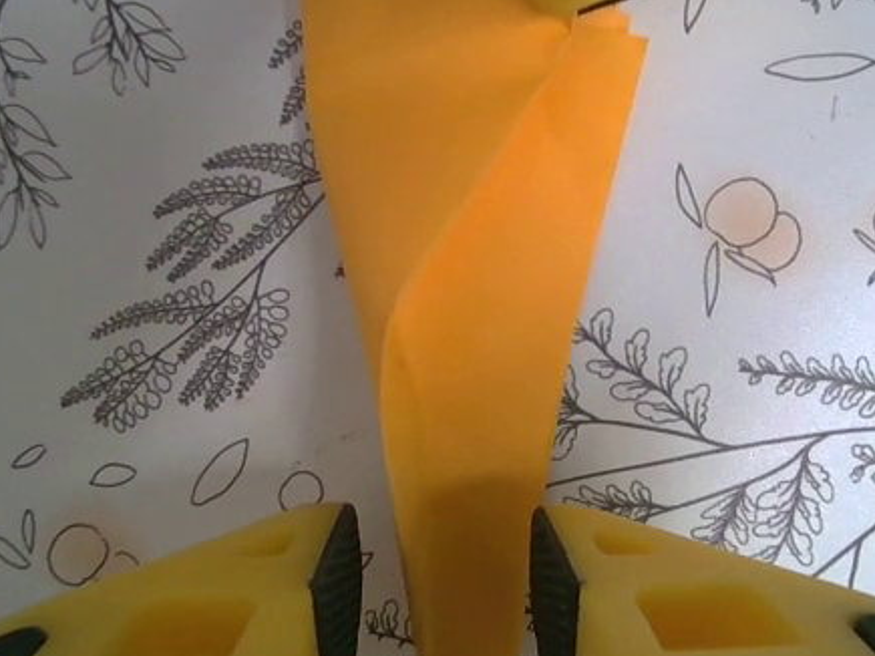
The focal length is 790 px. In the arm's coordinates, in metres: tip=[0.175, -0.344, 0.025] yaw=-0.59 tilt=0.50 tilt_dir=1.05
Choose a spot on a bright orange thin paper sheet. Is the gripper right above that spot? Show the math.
Bright orange thin paper sheet: at (469, 115)
Where the gripper would land: (449, 526)
Offset right in the picture ≈ 0.003 m
Offset up in the picture ≈ 0.051 m
Picture right, in the arm's axes = (cos(yaw), sin(yaw)) = (cos(-0.59), sin(-0.59)) = (0.831, -0.556)
Picture up, in the arm's axes = (-sin(yaw), cos(yaw)) = (0.556, 0.831)
Move = offset right × picture right + offset up × picture up = 0.003 × (0.831, -0.556) + 0.051 × (0.556, 0.831) = (0.031, 0.041) m
Target = tip + move = (0.175, -0.344) + (0.031, 0.041) = (0.206, -0.303) m
Distance to move = √(0.031² + 0.041²) = 0.051 m
Lined up (within 0.02 m)? 0.051 ≥ 0.02, so no
